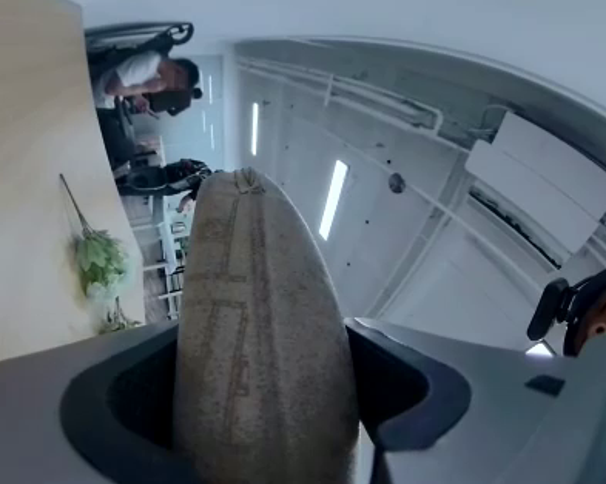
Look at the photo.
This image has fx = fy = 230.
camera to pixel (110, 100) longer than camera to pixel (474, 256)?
No.

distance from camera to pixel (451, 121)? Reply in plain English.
Its depth is about 1.97m.

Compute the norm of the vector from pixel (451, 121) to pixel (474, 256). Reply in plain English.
Somewhere around 1.38m.

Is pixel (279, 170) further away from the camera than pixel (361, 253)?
Yes.

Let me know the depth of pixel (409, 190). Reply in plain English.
2.78m.

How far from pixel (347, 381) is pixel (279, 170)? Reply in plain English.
About 5.53m apart.

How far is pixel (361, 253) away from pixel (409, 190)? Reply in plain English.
Estimated: 1.39m.

